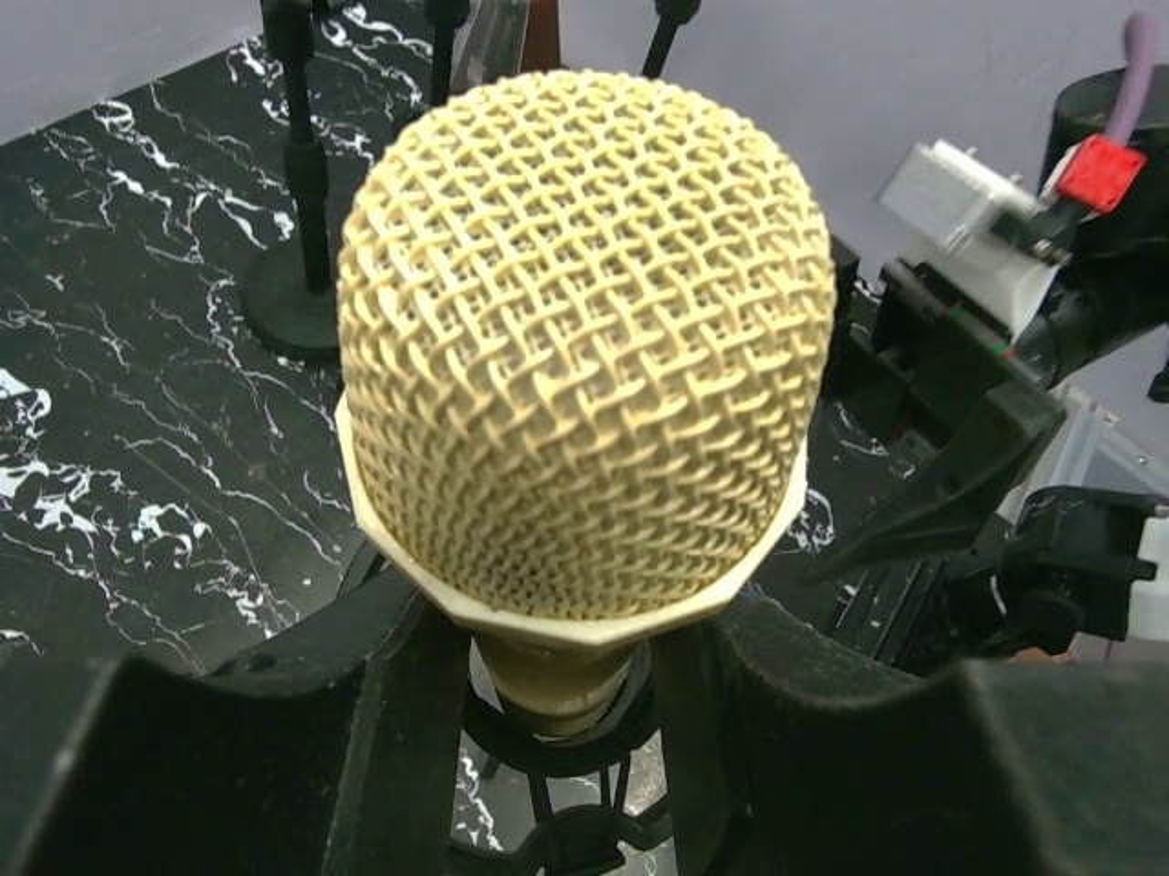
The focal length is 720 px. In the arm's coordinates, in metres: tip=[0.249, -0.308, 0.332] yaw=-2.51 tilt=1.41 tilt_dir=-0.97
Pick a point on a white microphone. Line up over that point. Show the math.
White microphone: at (587, 292)
Where the gripper would land: (562, 531)
Gap right in the picture: about -0.019 m (measured parallel to the ground, though from here the point appears right of the landing spot)
Gap up in the picture: about -0.021 m (measured parallel to the ground, though from here the point appears above the landing spot)
Picture right, in the arm's axes = (cos(yaw), sin(yaw)) = (cos(-2.51), sin(-2.51)) = (-0.807, -0.590)
Picture up, in the arm's axes = (-sin(yaw), cos(yaw)) = (0.590, -0.807)
Move = gap right * picture right + gap up * picture up = -0.019 * (-0.807, -0.590) + (-0.021) * (0.590, -0.807) = (0.003, 0.028) m
Target = tip + move = (0.249, -0.308) + (0.003, 0.028) = (0.252, -0.280) m
Length of the move = sqrt(0.003^2 + 0.028^2) = 0.028 m
Already lined up (within 0.02 m)? 0.028 >= 0.02, so no
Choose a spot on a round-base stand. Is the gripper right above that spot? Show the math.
Round-base stand: at (289, 318)
Where the gripper would land: (562, 531)
Gap right in the picture: about -0.131 m
Gap up in the picture: about 0.269 m
Picture right, in the arm's axes = (cos(yaw), sin(yaw)) = (cos(-2.51), sin(-2.51)) = (-0.807, -0.590)
Picture up, in the arm's axes = (-sin(yaw), cos(yaw)) = (0.590, -0.807)
Move = gap right * picture right + gap up * picture up = -0.131 * (-0.807, -0.590) + 0.269 * (0.590, -0.807) = (0.264, -0.140) m
Target = tip + move = (0.249, -0.308) + (0.264, -0.140) = (0.513, -0.448) m
Length of the move = sqrt(0.264^2 + (-0.140)^2) = 0.299 m
Lined up (within 0.02 m)? 0.299 >= 0.02, so no
